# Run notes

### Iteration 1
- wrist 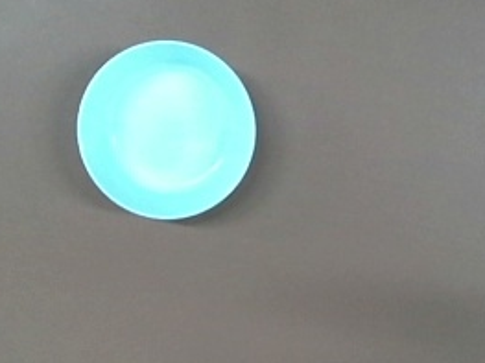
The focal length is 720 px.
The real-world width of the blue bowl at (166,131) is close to 12.6 cm.

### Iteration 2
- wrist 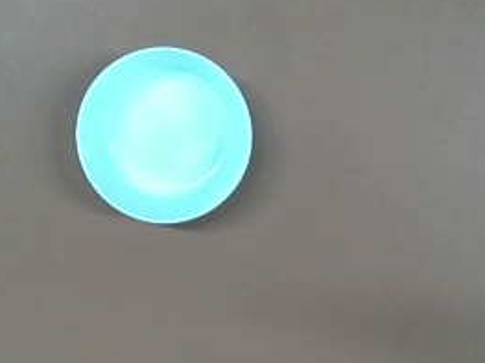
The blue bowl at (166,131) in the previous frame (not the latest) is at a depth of 51.8 cm.
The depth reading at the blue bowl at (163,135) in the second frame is 52.4 cm.
